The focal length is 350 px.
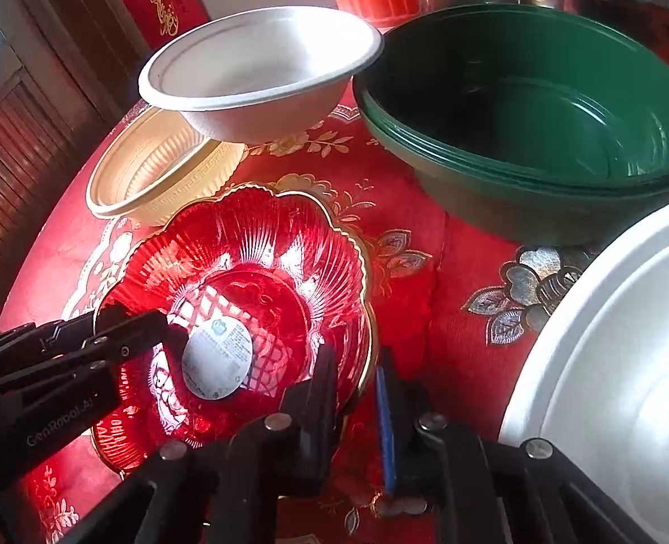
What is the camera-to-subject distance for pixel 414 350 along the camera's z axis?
0.134 metres

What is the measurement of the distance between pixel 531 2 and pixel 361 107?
0.748 feet

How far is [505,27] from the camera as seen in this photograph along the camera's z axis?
6.35 inches

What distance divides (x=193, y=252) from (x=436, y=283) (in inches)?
5.07

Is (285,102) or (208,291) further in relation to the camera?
(208,291)

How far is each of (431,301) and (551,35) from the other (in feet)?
0.620

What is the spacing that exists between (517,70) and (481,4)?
0.051m

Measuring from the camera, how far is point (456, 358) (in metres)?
0.127

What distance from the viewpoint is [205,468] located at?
69 mm

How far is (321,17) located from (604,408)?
0.804 ft

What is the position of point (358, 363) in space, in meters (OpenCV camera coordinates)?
(0.008, 0.031, 0.115)

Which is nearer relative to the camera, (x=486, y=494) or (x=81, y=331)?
(x=486, y=494)

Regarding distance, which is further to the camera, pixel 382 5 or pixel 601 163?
pixel 382 5

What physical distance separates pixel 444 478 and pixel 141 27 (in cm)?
80.9

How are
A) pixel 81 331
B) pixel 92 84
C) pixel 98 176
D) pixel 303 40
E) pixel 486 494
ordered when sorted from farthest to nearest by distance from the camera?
pixel 92 84 > pixel 98 176 > pixel 303 40 > pixel 81 331 > pixel 486 494

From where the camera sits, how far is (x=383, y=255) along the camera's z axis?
162mm

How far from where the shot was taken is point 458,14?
0.163 meters

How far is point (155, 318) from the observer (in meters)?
0.163

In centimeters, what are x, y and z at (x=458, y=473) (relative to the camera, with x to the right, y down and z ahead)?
(2.5, 4.2, 6.0)

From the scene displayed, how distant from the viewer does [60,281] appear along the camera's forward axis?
0.840 feet

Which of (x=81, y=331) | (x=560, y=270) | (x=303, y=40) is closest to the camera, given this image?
(x=560, y=270)

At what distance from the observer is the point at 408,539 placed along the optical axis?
0.097 metres

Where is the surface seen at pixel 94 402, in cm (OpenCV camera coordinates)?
(-8.7, 4.7, 9.6)
